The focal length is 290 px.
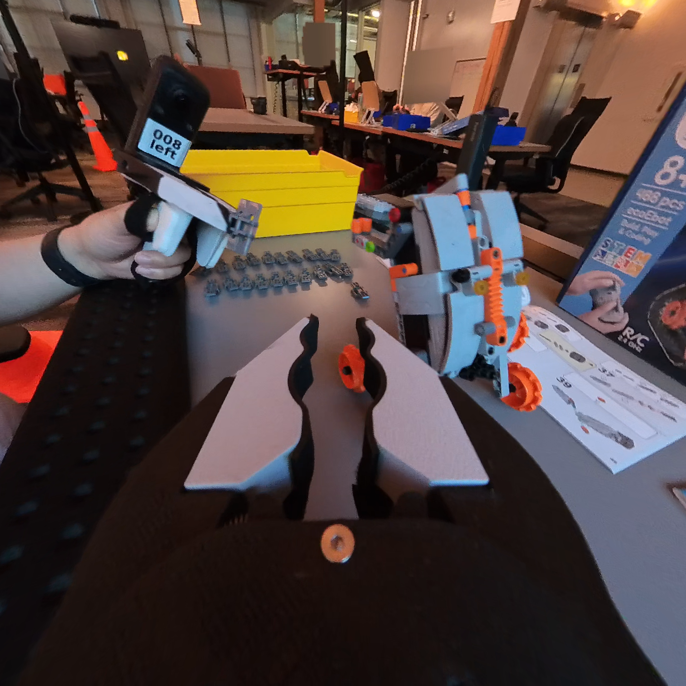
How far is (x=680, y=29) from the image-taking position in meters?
4.468

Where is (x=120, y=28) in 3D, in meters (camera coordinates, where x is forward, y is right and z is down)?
(4.630, -3.578, -5.055)

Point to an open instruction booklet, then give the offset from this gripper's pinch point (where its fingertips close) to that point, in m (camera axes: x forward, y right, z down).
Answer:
(601,401), offset (0.096, 0.225, 0.063)

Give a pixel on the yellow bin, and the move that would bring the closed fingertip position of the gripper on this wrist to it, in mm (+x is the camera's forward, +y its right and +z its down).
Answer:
[282,185], offset (294, -93, -231)

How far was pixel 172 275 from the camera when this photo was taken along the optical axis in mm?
296

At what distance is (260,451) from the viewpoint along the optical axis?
2.77 inches

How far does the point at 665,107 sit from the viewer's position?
476.6 centimetres

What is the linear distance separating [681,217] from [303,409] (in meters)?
0.368

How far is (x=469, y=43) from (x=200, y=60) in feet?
15.121

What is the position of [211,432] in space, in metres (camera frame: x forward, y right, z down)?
(0.075, -0.034, 0.023)

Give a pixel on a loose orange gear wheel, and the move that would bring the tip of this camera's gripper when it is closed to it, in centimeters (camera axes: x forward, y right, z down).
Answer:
[351, 367], offset (7.3, 0.8, 3.3)

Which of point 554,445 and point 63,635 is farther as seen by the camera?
point 554,445

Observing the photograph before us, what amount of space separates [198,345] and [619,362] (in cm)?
41.7

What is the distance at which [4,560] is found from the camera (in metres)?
0.131

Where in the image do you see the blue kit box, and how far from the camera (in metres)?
[638,237], 0.280 metres

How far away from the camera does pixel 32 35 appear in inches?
183.47

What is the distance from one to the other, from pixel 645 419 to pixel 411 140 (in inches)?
117.49

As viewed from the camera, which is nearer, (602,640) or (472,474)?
(602,640)

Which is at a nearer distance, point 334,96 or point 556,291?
point 556,291

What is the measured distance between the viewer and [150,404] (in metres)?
0.200

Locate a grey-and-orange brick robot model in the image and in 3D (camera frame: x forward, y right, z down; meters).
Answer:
(467,289), at (0.159, 0.069, -0.029)

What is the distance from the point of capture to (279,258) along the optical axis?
41.8cm
